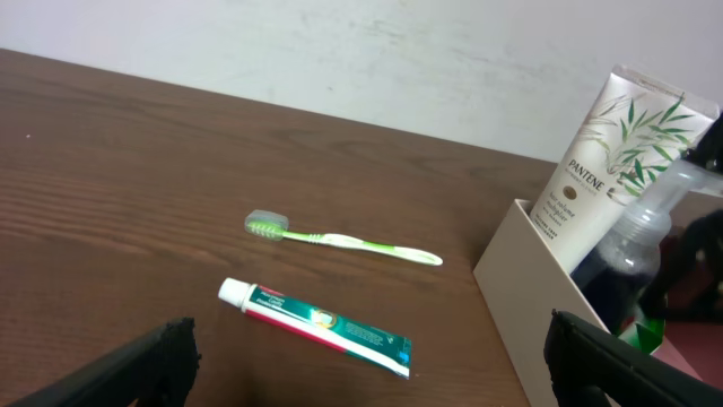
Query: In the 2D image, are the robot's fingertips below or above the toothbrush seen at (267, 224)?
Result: Below.
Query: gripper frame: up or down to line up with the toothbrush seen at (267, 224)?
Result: Down.
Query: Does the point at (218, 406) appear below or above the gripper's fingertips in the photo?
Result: Below.
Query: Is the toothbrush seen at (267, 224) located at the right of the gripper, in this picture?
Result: No.
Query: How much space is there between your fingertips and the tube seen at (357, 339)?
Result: 17.4 cm.
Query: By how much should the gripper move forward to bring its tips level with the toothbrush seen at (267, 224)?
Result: 21.9 cm.
